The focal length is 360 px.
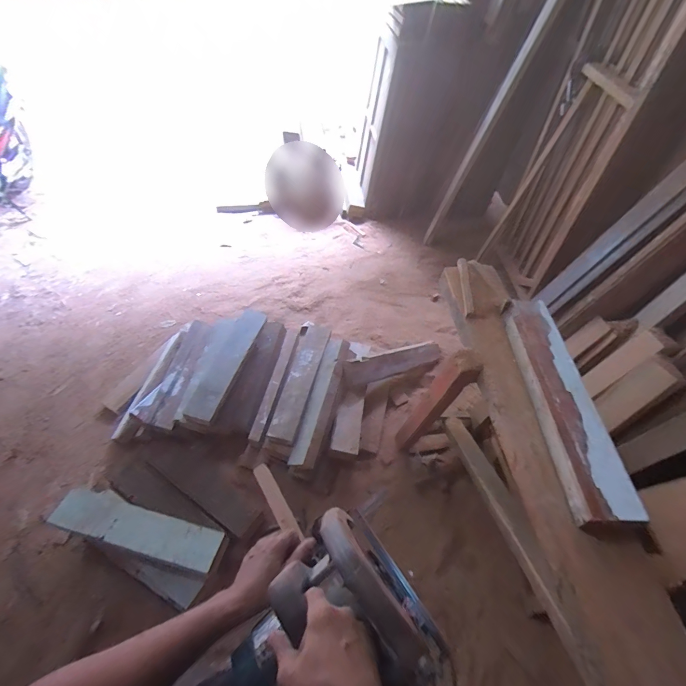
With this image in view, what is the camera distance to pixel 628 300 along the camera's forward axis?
1.185 metres

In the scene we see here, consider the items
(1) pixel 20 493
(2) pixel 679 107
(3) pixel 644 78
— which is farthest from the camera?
(1) pixel 20 493

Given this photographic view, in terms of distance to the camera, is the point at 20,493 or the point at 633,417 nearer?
the point at 633,417

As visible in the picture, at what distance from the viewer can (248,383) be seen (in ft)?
5.065

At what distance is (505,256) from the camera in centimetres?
202.3

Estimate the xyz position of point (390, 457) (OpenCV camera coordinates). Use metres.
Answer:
(0.189, 0.455, 1.441)

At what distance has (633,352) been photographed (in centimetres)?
112.1

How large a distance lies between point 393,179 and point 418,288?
0.768m

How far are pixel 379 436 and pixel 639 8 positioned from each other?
1.709m

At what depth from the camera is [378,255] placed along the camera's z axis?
219.9 cm

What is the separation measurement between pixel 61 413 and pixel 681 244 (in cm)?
229.3

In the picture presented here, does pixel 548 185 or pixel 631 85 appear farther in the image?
pixel 548 185

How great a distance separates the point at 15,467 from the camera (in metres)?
1.365

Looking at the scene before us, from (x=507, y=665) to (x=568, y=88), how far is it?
2.032 meters

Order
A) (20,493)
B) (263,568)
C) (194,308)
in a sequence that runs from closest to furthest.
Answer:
1. (263,568)
2. (20,493)
3. (194,308)

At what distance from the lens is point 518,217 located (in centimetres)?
189.2

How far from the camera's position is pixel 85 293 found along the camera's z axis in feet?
6.077

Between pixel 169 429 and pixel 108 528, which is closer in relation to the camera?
pixel 108 528

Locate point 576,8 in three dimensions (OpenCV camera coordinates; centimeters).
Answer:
(93.6, -134.2, 145.6)

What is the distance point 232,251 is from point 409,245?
1.114m

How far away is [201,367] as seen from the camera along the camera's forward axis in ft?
4.754

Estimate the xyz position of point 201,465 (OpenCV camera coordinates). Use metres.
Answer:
(-0.504, 0.438, 1.296)

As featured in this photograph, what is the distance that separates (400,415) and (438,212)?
128.9 centimetres
